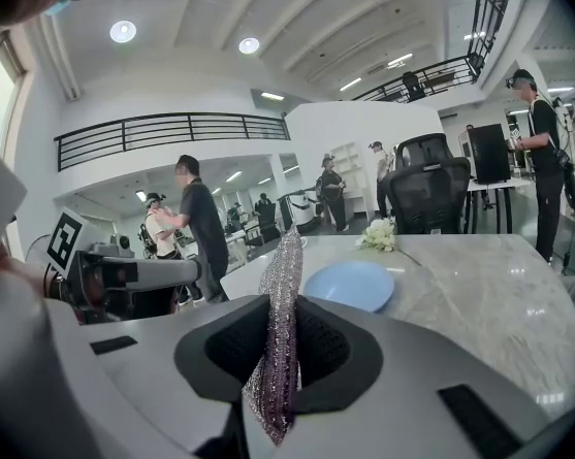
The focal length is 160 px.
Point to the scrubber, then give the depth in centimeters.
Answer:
(282, 321), 9.5 centimeters

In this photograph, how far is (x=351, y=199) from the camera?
12.279ft

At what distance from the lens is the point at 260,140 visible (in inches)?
158.93

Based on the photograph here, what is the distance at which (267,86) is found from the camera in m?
3.834

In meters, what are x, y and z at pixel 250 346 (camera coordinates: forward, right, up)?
(0.080, -0.021, -0.070)

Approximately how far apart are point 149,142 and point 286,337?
4025 mm

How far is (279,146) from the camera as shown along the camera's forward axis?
446.6cm

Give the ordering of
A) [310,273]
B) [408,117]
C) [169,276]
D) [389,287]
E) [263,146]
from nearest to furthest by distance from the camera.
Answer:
[169,276] → [389,287] → [310,273] → [408,117] → [263,146]

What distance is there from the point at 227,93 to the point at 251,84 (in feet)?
2.952

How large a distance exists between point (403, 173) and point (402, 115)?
3.247m

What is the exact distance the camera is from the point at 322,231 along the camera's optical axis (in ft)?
12.292

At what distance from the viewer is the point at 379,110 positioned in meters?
2.685

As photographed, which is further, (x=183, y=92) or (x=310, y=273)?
(x=183, y=92)

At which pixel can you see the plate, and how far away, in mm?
[350, 285], 455 mm

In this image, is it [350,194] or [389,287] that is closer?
[389,287]

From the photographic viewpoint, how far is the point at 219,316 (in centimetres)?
7.1

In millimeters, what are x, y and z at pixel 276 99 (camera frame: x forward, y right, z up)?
(4408, -371, 4503)

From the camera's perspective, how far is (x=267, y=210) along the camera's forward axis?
280.7cm

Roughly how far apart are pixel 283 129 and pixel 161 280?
5666 mm
